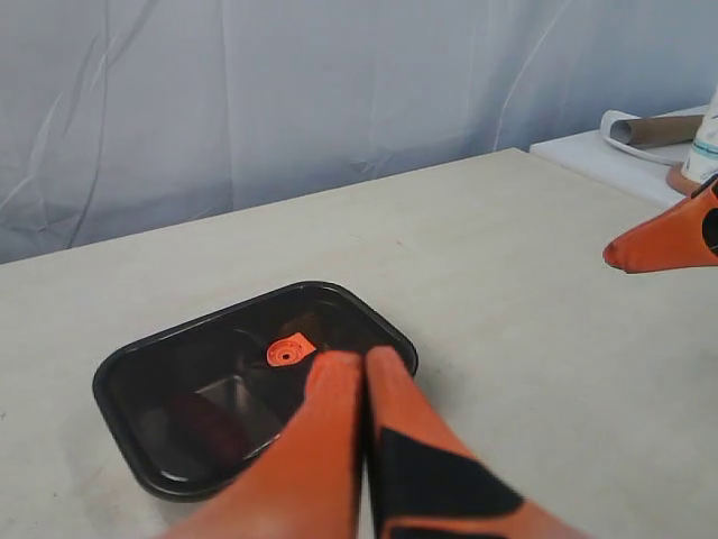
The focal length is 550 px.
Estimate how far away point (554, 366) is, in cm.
55.4
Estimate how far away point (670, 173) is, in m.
0.98
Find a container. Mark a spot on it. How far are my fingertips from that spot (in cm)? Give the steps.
Where the fingertips would meet: pixel (365, 392), depth ≈ 12.0 cm
Container: pixel (195, 398), depth ≈ 44.5 cm
Ahead = object depth - fingertip depth = 44.5 - 12.0 = 32.5 cm
Right of the fingertips ≈ -13.1 cm
Down from the fingertips ≈ 9.1 cm
Total distance = sqrt(ahead^2 + right^2 + down^2) = sqrt(32.5^2 + (-13.1)^2 + 9.1^2) = 36.2 cm
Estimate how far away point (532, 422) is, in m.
0.49
